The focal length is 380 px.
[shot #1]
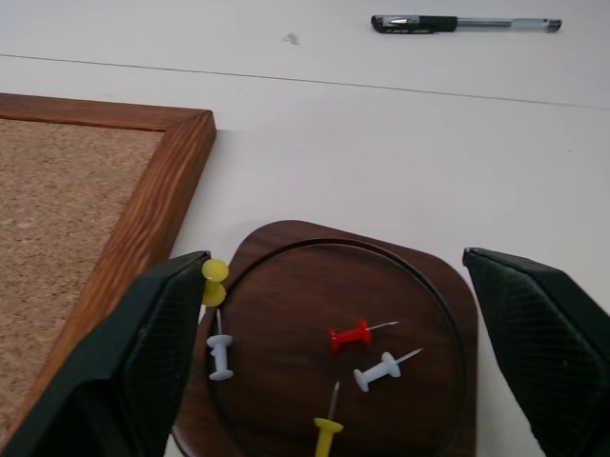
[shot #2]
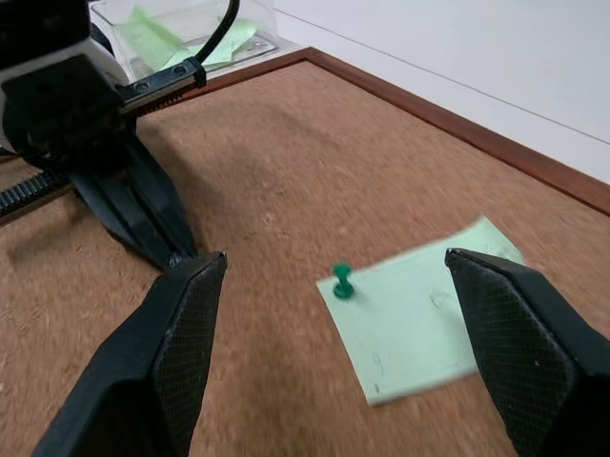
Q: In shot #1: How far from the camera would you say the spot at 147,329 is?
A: around 6.4 centimeters
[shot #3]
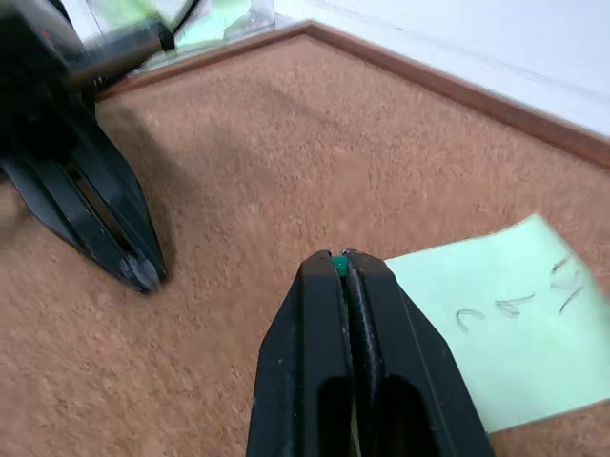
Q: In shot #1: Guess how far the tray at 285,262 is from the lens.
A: around 14.3 centimeters
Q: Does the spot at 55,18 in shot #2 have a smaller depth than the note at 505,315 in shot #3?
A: nope
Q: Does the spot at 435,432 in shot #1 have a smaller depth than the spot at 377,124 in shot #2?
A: yep
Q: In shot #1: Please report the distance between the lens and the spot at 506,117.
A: around 22.2 centimeters
